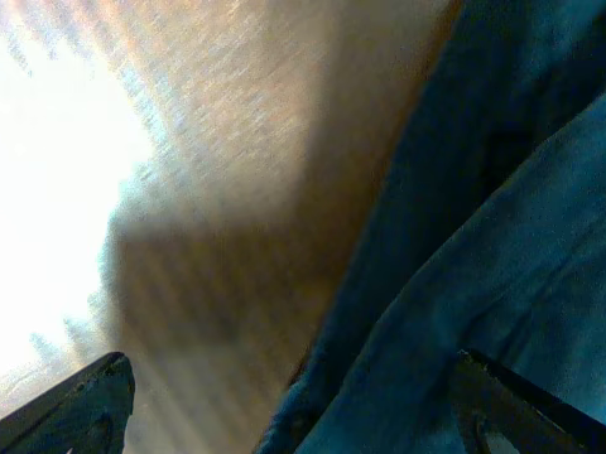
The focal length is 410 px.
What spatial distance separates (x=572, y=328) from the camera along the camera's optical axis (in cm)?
14.1

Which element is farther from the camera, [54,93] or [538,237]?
[538,237]

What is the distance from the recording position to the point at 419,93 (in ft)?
0.365

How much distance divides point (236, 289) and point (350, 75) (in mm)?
64

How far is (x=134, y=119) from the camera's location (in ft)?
0.308

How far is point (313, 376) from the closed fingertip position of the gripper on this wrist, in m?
0.030

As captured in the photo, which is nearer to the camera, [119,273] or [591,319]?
[119,273]

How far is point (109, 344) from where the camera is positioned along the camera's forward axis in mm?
105

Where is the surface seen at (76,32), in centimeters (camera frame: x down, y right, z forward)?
(-4.2, -4.9, 8.7)

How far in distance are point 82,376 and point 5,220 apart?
4.3 centimetres

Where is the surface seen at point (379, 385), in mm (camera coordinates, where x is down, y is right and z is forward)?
(48, 23, 124)

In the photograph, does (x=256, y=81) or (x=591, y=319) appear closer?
(x=256, y=81)

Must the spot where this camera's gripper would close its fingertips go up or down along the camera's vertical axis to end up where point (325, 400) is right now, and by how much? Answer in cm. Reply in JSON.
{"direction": "down", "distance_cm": 1.8}

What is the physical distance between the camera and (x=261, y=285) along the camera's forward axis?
0.113 meters

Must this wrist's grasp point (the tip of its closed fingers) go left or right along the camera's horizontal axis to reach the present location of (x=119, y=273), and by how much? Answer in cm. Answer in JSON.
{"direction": "left", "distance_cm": 4.3}

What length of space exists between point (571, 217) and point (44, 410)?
145 millimetres

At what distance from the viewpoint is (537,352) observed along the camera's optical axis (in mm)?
139

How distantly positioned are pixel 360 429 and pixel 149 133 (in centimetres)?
10.5

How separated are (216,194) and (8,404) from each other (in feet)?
0.249

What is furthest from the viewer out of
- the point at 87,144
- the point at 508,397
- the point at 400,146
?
the point at 400,146

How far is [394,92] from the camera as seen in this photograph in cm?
10.9

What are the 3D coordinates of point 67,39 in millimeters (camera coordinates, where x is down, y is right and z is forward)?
(-41, -51, 87)

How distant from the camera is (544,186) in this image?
0.122 metres

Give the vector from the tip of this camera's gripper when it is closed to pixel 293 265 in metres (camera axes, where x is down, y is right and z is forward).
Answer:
(-0.023, 0.001, 0.019)

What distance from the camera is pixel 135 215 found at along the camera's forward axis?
0.099 metres

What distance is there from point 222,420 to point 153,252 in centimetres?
5.5

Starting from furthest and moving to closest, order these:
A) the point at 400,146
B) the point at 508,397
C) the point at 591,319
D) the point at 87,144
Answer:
the point at 591,319 > the point at 400,146 > the point at 87,144 > the point at 508,397
